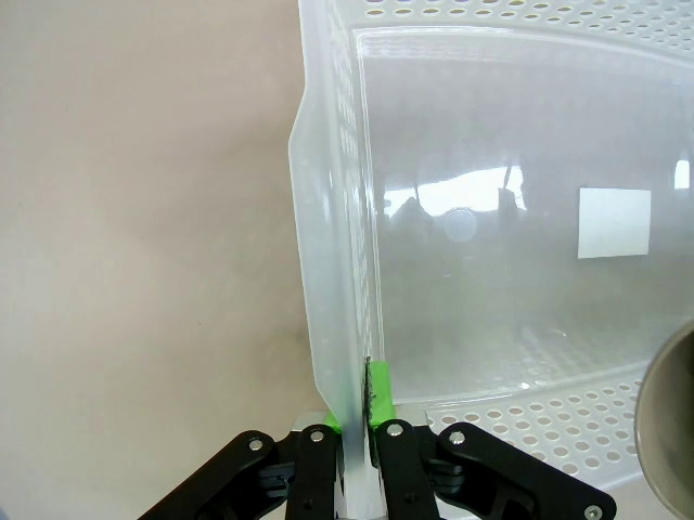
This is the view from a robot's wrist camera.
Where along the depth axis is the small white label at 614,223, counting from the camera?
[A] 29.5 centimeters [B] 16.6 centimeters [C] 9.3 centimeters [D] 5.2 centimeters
[B]
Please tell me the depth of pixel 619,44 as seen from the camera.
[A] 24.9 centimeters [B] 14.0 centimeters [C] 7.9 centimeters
[B]
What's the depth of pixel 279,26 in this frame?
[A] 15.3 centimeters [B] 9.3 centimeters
[A]
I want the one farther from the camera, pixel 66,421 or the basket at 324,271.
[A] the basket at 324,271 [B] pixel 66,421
[B]
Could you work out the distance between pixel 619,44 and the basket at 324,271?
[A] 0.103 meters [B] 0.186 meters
[B]
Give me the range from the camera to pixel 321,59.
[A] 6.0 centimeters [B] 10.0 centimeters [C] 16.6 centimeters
[B]
